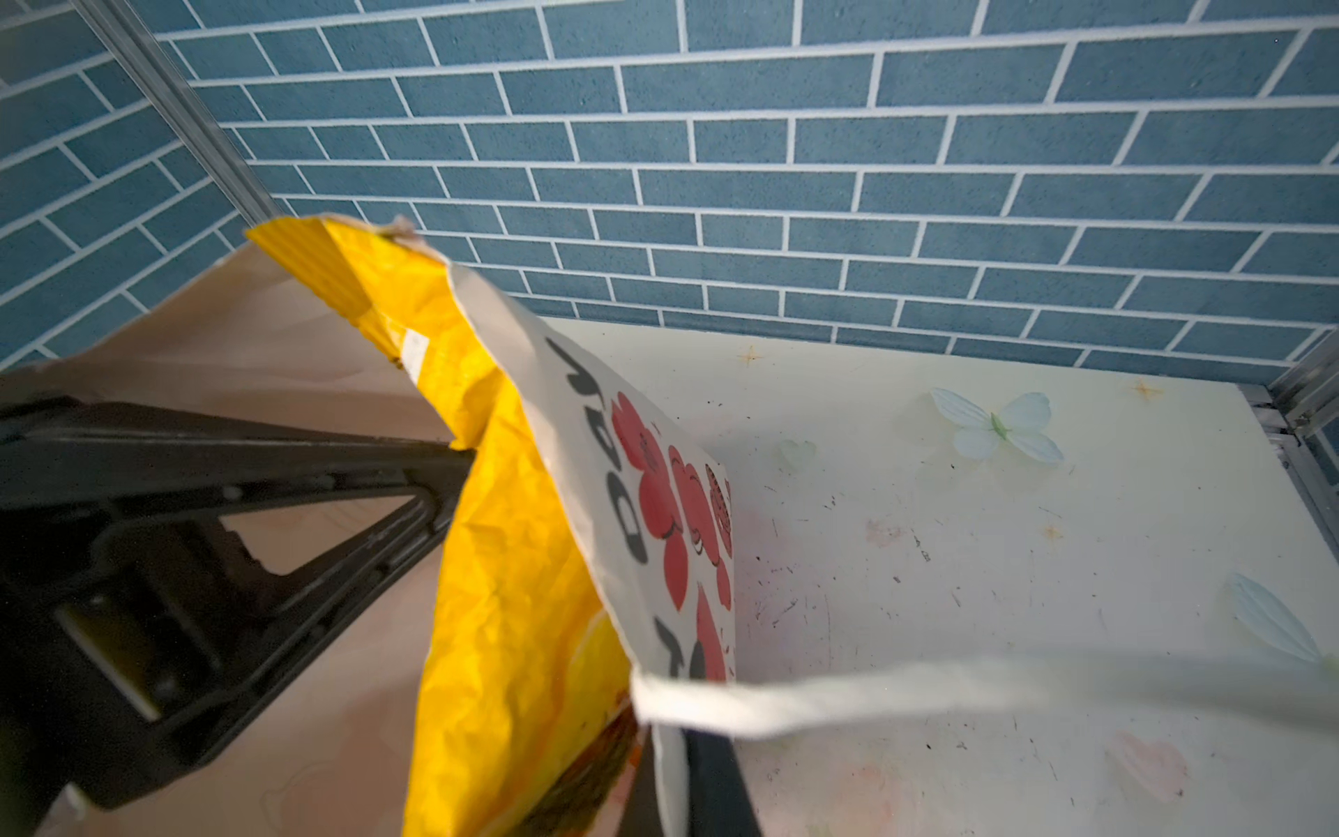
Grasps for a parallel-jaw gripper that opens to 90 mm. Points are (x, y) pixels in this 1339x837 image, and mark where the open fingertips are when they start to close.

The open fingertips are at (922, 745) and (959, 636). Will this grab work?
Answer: No

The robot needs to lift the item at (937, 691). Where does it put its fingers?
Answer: [[875, 640], [917, 753]]

